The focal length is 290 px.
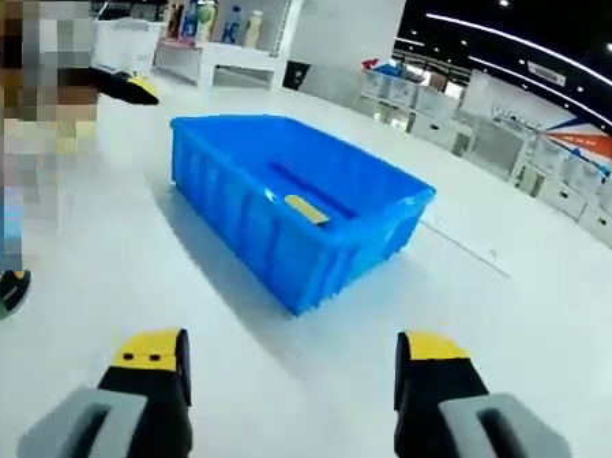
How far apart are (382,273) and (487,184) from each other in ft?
1.866

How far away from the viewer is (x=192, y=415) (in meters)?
0.116

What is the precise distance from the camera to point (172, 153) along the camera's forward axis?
268mm

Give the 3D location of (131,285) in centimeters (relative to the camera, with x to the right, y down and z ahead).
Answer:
(-12.0, 4.3, 17.1)

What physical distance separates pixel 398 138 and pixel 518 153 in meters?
1.452

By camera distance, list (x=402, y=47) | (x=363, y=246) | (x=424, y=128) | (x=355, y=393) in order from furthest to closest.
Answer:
(x=402, y=47), (x=424, y=128), (x=363, y=246), (x=355, y=393)

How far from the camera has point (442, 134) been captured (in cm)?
200.5

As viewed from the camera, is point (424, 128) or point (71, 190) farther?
point (424, 128)

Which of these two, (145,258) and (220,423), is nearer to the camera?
(220,423)

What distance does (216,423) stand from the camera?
0.116 meters

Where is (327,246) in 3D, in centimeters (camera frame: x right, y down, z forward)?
(1.1, 0.9, 14.9)

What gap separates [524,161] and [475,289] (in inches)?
78.32

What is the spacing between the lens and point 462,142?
1.938 meters

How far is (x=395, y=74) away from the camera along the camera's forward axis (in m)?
2.262

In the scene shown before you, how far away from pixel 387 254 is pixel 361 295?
5.2 centimetres

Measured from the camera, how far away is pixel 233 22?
106.1 cm

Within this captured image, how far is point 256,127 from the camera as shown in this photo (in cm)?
32.8
